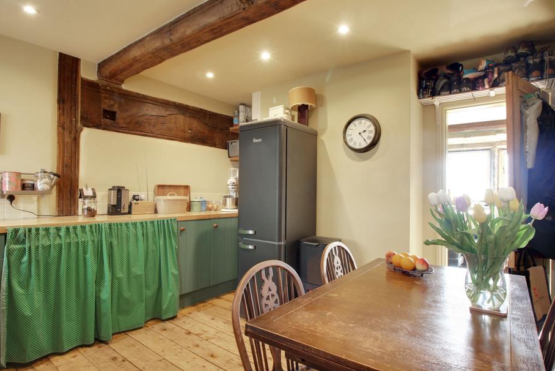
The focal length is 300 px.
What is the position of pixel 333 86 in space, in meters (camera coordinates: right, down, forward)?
(0.63, -1.11, 3.34)

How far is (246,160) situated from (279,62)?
1.09 m

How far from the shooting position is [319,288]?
4.41 ft

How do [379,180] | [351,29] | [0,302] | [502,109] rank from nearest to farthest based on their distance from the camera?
1. [0,302]
2. [351,29]
3. [379,180]
4. [502,109]

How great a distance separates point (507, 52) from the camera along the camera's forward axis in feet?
8.53

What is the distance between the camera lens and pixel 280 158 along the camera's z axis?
2.82m

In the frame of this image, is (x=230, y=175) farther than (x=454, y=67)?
Yes

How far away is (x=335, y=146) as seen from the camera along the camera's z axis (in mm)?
3302

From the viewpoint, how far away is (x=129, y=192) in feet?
11.2

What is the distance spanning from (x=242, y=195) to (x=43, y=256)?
5.31 feet

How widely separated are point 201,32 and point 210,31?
73mm

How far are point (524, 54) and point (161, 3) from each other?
118 inches

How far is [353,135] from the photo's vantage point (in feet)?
10.3

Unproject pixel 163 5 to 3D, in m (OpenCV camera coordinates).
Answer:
(-0.85, -1.34, 2.30)

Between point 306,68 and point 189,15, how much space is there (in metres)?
1.39

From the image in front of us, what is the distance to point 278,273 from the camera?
4.43 ft

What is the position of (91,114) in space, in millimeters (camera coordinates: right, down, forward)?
(-1924, -733, 3225)

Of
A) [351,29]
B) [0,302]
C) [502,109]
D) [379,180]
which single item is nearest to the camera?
[0,302]

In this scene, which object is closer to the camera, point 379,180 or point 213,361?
point 213,361

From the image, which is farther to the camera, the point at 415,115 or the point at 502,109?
the point at 502,109

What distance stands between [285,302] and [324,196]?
2169 mm

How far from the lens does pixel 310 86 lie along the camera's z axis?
352 centimetres

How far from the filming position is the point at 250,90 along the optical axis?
159 inches
